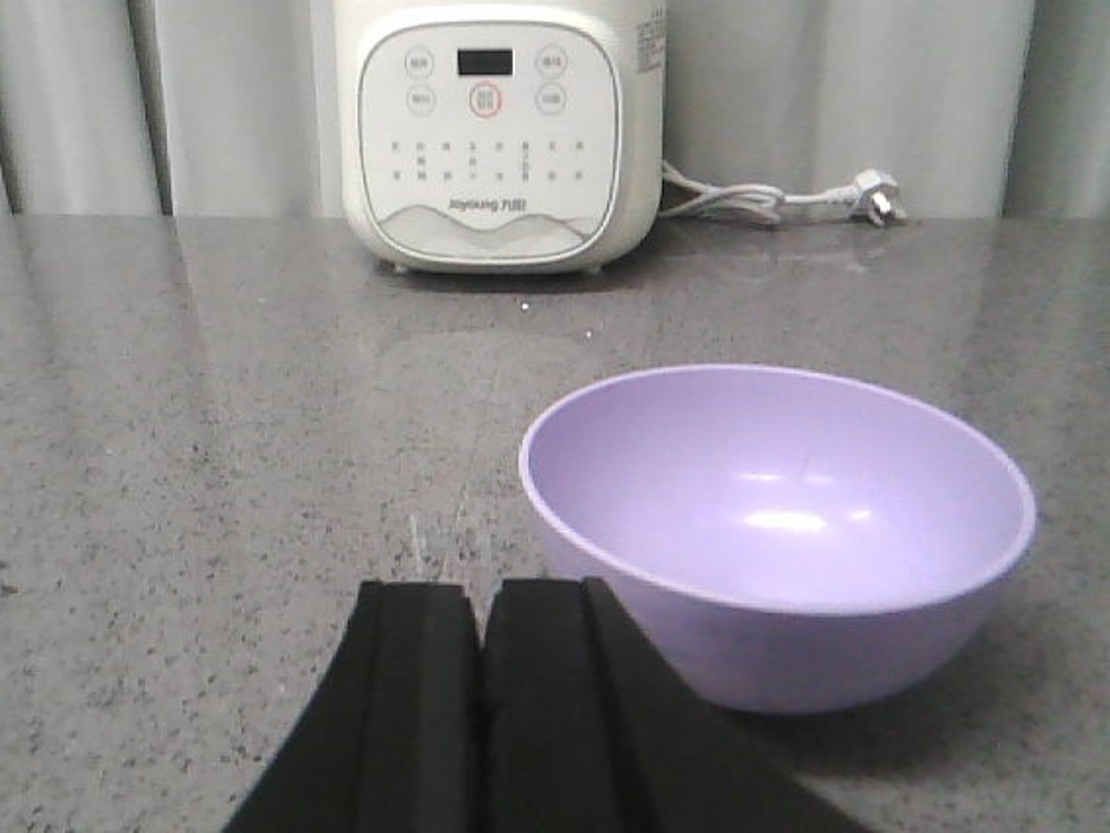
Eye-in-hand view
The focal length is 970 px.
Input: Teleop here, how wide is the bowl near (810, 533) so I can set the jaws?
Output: Somewhere near 0.116m.
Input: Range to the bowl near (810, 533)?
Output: 0.315m, roughly.
